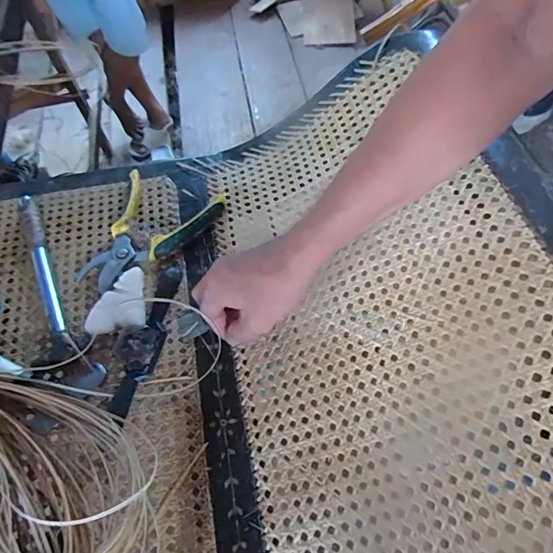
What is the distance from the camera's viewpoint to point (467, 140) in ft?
1.026

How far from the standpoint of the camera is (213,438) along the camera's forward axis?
1.325 feet

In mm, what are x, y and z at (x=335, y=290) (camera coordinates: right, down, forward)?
(60, 14, 423)

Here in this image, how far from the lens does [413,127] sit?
12.41 inches

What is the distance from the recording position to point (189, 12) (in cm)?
206.2

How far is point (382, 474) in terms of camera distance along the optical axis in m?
0.336

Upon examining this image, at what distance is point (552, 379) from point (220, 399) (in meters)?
0.291

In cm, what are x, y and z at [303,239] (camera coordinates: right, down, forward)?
(2.3, -3.1, 35.0)

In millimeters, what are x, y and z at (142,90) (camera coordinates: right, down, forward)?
(-496, -689, 1575)

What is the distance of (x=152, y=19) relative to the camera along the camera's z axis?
2030 millimetres

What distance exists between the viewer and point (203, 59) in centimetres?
191.0

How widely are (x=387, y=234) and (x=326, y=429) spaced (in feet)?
0.642

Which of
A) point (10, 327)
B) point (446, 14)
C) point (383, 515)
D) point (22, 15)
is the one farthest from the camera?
point (446, 14)

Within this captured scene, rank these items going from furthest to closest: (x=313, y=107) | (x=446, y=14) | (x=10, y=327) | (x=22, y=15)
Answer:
(x=446, y=14) → (x=22, y=15) → (x=313, y=107) → (x=10, y=327)

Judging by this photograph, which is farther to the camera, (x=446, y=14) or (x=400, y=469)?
(x=446, y=14)

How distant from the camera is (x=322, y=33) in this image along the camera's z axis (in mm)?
1931

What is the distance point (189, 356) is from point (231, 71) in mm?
1760

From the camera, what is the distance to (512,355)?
1.060ft

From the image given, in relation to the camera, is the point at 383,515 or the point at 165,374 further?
the point at 165,374

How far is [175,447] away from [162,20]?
2.215 meters

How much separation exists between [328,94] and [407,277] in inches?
11.00

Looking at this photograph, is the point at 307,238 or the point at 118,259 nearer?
the point at 307,238

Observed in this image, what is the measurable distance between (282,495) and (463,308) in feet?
0.746
